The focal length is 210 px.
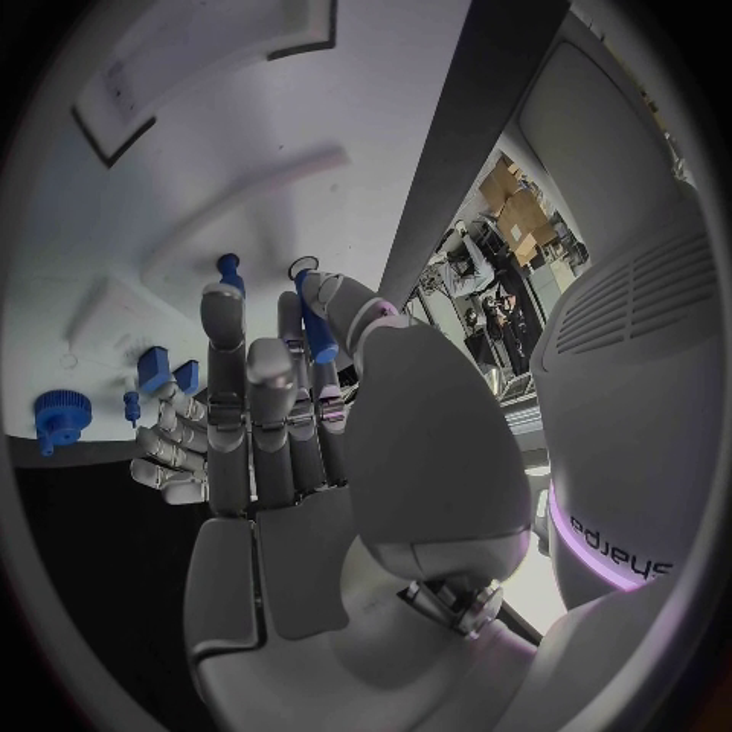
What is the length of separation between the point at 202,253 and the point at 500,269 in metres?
2.77

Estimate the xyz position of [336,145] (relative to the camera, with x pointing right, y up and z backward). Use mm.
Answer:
(-12, 79, -72)

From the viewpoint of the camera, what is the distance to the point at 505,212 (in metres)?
1.48

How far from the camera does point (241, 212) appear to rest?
0.07m

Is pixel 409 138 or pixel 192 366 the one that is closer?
pixel 409 138

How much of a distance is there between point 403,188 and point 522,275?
2698 mm

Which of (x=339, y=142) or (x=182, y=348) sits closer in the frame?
(x=339, y=142)

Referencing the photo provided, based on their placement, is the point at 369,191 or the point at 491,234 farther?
the point at 491,234

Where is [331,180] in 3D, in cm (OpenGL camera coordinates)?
(-1.5, 7.1, -8.3)

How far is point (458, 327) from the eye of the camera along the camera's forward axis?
3030 mm

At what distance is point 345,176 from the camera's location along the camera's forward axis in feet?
0.28

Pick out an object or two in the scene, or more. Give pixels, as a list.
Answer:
- slim blue peg [316,324]

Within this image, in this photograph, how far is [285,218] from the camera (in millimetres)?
88

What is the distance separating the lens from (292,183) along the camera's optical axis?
0.243ft

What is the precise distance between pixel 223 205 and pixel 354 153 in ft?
0.21

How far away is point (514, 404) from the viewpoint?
2774mm

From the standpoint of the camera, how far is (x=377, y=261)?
185 mm

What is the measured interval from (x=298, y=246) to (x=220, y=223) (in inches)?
1.89
